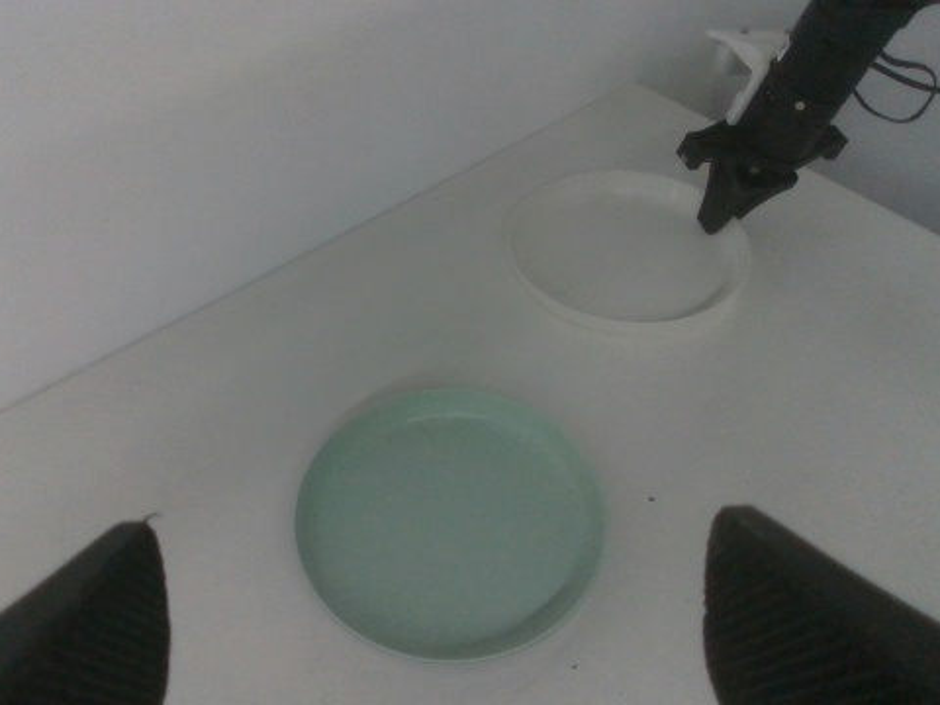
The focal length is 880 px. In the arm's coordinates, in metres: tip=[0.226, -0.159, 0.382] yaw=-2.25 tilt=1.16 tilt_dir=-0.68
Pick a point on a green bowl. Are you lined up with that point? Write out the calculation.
Green bowl: pixel (447, 514)
Spot straight below the gripper: below the picture
Offset right in the picture ≈ 0.010 m
Offset up in the picture ≈ 0.255 m
Picture right, in the arm's axes = (cos(yaw), sin(yaw)) = (cos(-2.25), sin(-2.25)) = (-0.628, -0.778)
Picture up, in the arm's axes = (-sin(yaw), cos(yaw)) = (0.778, -0.628)
Move = offset right × picture right + offset up × picture up = 0.010 × (-0.628, -0.778) + 0.255 × (0.778, -0.628) = (0.192, -0.168) m
New position = tip + move = (0.226, -0.159) + (0.192, -0.168) = (0.418, -0.327) m
Distance to move = √(0.192² + (-0.168)²) = 0.255 m
Lined up (within 0.02 m)? 0.255 ≥ 0.02, so no
